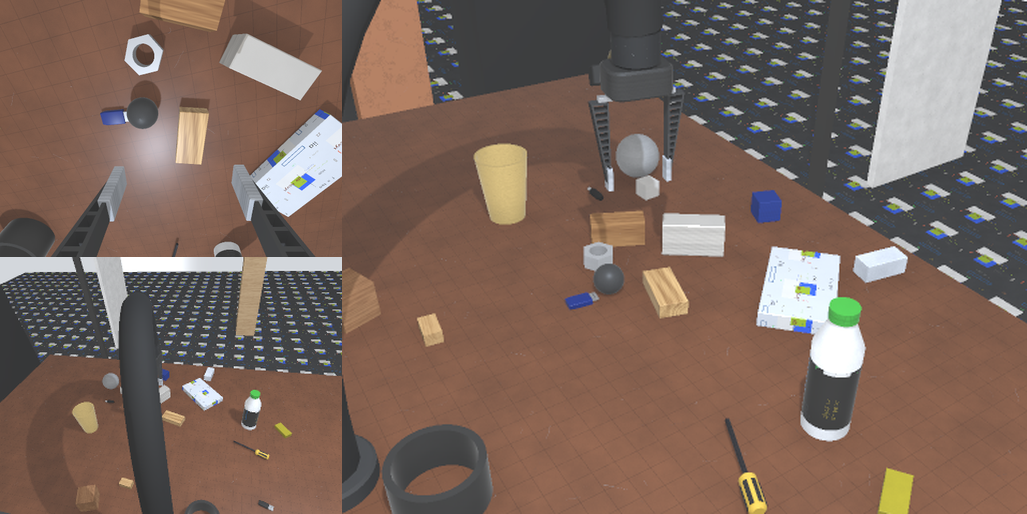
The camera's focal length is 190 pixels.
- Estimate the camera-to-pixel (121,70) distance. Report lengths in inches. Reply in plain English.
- About 9.3 inches.
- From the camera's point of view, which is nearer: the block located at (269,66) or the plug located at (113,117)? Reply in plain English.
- Pretty sure it's the block.
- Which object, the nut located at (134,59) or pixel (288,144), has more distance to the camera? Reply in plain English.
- That would be pixel (288,144).
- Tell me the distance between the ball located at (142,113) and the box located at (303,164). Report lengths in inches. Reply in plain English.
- Roughly 9.2 inches.
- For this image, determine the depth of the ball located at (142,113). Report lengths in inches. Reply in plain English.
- Its depth is about 8.6 inches.
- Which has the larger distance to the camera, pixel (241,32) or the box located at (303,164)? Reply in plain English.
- The more distant is the box located at (303,164).
